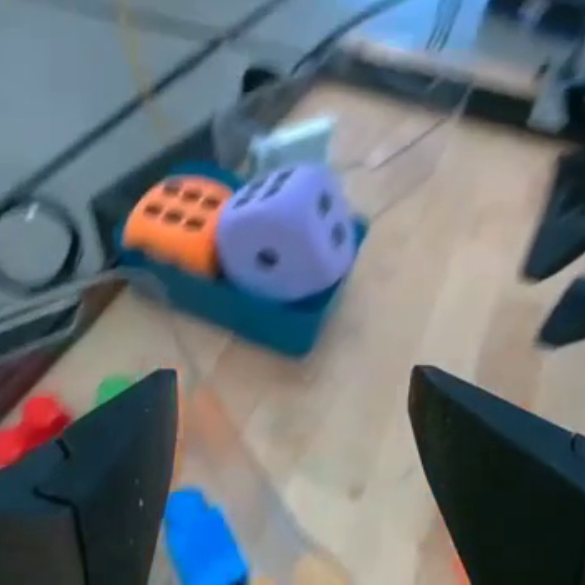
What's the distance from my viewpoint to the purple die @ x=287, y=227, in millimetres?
about 368 mm
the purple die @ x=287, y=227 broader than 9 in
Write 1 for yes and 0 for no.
0
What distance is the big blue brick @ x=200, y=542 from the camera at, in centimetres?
about 27 cm
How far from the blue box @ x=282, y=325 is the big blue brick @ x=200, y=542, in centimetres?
about 17 cm
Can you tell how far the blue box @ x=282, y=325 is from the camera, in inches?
about 16 in
